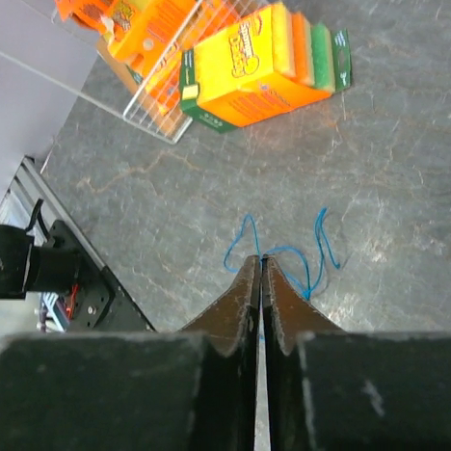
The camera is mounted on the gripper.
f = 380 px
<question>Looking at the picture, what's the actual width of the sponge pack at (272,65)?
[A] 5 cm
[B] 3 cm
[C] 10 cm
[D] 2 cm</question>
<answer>[C]</answer>
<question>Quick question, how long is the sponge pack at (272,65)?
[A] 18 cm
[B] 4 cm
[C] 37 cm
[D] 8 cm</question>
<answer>[A]</answer>
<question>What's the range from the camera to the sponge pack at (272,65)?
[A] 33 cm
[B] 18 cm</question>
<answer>[A]</answer>
